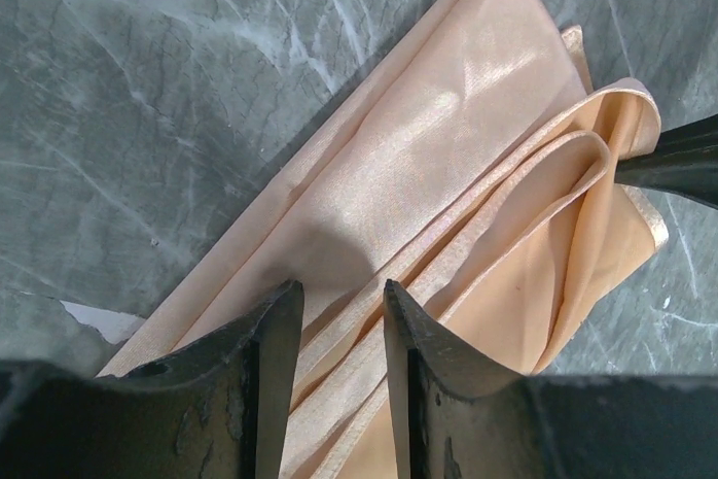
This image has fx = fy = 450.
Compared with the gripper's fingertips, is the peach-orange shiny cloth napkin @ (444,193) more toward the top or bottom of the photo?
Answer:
The peach-orange shiny cloth napkin @ (444,193) is closer to the top edge than the gripper's fingertips.
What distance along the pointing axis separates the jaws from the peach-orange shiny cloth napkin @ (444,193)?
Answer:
Looks like 3.1 centimetres.
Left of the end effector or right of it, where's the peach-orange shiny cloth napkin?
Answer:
Right, that's it.
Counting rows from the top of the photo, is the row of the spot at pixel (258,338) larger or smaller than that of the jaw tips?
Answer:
The row number is larger for the spot at pixel (258,338).
